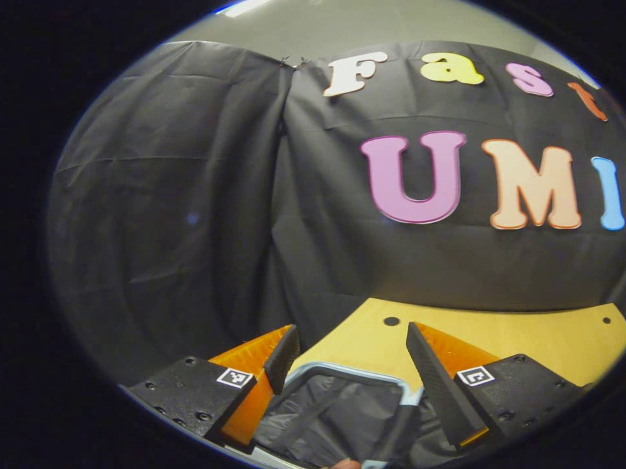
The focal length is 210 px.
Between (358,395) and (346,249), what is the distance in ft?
1.780

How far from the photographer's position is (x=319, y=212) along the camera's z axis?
0.768 metres

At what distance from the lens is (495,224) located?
15.97 inches

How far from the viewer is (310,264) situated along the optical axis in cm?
82.5

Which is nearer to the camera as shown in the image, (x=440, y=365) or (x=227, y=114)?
(x=440, y=365)

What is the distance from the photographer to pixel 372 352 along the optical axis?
41.3 cm

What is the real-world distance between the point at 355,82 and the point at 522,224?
822mm

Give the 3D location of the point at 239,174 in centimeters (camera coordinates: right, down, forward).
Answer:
(-27.9, -24.6, 71.3)

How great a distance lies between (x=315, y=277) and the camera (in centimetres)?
82.6

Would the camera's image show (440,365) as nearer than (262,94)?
Yes

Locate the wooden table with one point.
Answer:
(522, 339)

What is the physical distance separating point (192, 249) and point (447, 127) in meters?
0.881

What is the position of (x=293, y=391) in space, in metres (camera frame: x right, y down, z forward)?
(-0.054, 0.318, 0.276)

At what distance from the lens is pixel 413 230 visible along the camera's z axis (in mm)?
563

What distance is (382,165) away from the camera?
0.581 m

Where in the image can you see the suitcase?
(343, 413)

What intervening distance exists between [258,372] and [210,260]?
2.180ft

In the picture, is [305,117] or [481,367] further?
[305,117]

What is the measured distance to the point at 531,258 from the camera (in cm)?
34.3
